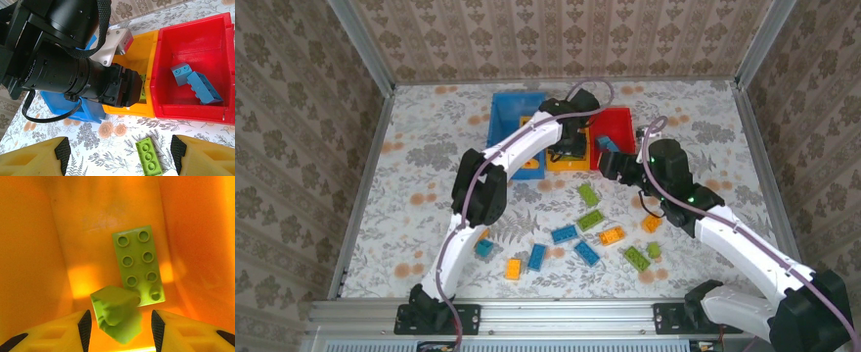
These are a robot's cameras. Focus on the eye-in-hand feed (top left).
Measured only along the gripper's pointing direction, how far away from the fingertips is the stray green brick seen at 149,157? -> Estimated 4.3 in.
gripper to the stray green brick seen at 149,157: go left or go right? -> Hmm, right.
